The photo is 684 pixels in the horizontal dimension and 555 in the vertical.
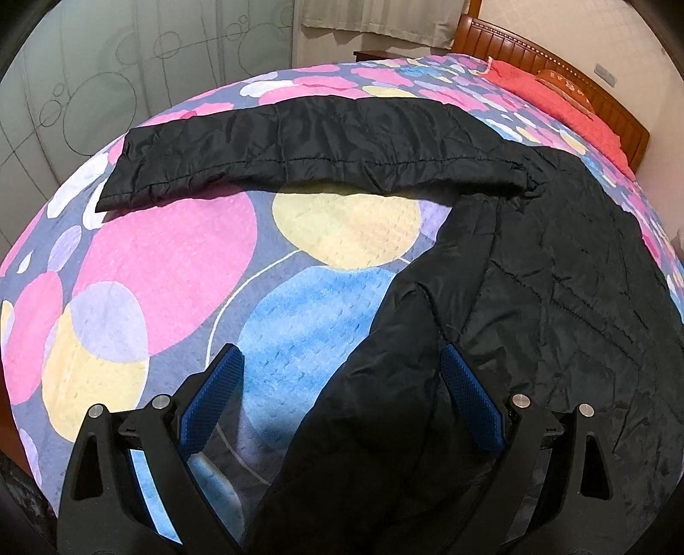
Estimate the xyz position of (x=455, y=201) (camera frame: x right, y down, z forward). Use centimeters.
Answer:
(8.7, -5.7, 18.4)

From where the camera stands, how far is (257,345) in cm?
12.3

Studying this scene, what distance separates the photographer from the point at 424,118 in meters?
0.22

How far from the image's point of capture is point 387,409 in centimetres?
8.9

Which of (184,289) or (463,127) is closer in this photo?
(184,289)

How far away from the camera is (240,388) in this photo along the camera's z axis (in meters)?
0.11

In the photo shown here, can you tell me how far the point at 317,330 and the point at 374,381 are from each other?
1.84 inches

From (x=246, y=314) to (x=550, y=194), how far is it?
0.28 meters

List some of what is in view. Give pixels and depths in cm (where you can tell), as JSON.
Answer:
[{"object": "black quilted jacket", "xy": [556, 277], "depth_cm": 13.3}, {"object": "quilt", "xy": [171, 265], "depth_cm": 14.0}, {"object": "wooden headboard", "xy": [596, 89]}, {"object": "glass-panelled wall", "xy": [107, 85]}, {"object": "red pillow", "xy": [556, 97]}]

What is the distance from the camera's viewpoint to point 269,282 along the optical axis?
0.466 feet

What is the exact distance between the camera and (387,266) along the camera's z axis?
15.7 centimetres

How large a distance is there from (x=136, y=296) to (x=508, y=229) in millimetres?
235

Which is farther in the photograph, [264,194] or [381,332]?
[264,194]

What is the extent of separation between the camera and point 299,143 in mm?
189

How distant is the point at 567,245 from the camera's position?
6.05 inches

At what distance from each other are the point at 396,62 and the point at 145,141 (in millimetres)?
804

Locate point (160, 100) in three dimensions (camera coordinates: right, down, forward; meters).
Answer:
(-1.220, -1.178, 1.133)

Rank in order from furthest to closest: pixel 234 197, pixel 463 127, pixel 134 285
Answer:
pixel 463 127
pixel 234 197
pixel 134 285
